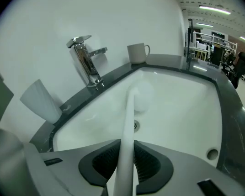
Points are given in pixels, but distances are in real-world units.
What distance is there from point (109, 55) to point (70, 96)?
0.900ft

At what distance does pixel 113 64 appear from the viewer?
1.231ft

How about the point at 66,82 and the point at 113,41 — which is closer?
the point at 66,82

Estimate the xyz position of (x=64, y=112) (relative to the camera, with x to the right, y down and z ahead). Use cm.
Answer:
(-20.6, 4.5, 20.2)

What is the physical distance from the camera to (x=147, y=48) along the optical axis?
1.723 ft

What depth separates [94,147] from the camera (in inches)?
2.78

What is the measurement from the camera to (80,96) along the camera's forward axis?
9.66 inches

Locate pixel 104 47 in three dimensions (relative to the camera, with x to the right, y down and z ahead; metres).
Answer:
(-0.092, -0.253, 0.304)

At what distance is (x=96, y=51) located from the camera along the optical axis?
24.3 cm

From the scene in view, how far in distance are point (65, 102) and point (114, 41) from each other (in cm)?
38.5

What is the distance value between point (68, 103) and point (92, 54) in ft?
0.69

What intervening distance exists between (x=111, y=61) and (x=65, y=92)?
275mm

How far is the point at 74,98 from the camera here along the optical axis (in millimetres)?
256

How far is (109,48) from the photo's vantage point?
1.064 ft

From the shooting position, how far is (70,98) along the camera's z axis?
0.27 m

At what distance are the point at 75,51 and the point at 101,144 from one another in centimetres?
27.4

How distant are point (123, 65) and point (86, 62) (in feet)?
0.79

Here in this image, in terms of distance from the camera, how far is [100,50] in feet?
0.83

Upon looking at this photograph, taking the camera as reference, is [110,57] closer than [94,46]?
No

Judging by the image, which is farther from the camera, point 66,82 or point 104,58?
point 104,58

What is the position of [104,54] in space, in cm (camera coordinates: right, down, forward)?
(-9.5, -22.0, 32.1)
